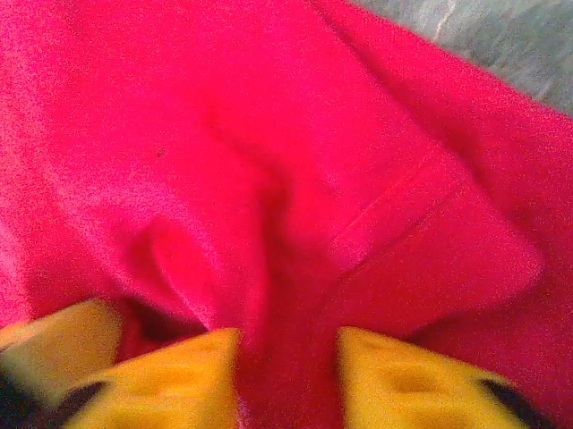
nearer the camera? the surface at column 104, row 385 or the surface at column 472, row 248 The surface at column 104, row 385
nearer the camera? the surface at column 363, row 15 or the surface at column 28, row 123 The surface at column 363, row 15
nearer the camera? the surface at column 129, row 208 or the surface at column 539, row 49 The surface at column 539, row 49
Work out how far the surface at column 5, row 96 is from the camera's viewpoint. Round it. Approximately 12 cm
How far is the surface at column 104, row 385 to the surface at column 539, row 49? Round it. Approximately 10 cm
